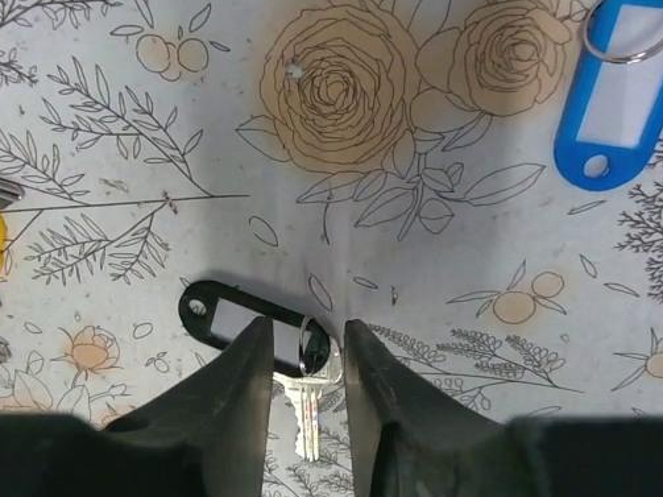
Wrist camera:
From the lens, pixel x=265, y=94 is about 5 inches away.
From the lens, pixel x=498, y=102 is about 5 inches away.
From the lens, pixel x=211, y=237 is about 6 inches away.
From the lens, pixel x=293, y=195 is about 6 inches away.
From the lens, pixel x=584, y=135 is about 5 inches away.
From the lens, pixel x=166, y=280 is about 6 inches away.
As far as I can tell, pixel x=95, y=338 is 7 inches from the camera.
